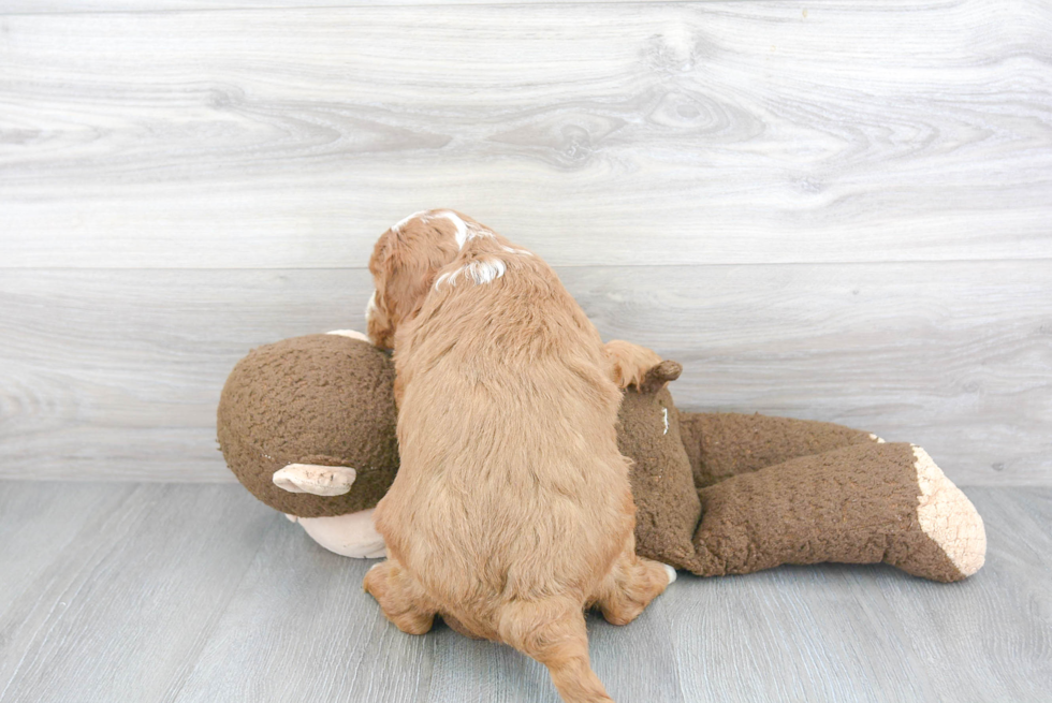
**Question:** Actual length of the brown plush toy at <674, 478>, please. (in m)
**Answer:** ~0.540 metres

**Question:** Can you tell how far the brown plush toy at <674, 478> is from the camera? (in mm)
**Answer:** ~680 millimetres

